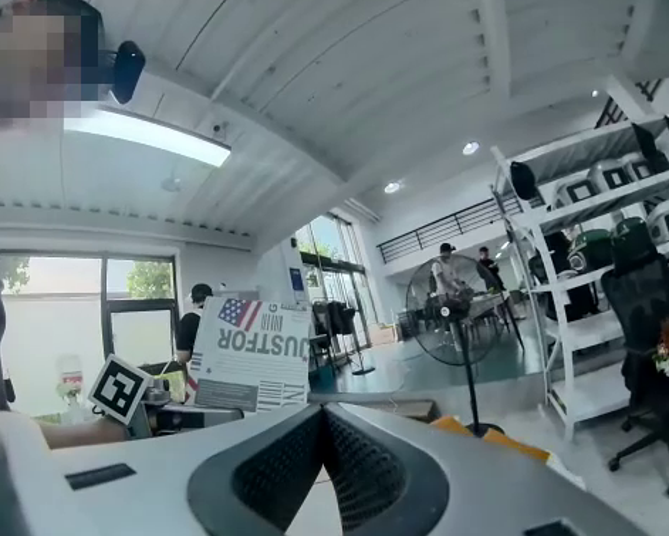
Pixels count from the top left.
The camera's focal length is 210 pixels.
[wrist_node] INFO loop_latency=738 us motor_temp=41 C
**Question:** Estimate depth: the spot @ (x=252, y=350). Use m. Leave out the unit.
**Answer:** 0.28

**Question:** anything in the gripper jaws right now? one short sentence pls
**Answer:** No, the jaws don't appear to be holding anything.

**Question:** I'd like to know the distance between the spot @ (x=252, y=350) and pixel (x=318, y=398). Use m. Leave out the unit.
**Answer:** 2.82

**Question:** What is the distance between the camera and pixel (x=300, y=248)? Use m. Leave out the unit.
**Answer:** 4.99

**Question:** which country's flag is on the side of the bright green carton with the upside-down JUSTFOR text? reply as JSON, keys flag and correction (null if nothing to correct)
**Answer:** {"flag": "looks like the US flag", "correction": "the carton is white/grey, not bright green"}

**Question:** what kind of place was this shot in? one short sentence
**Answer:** It's a bright, high-ceilinged indoor workspace with big windows and metal shelving.

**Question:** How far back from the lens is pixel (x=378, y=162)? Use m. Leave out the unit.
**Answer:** 2.24

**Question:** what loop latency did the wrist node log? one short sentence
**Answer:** The wrist node logged a loop latency of 738 us.

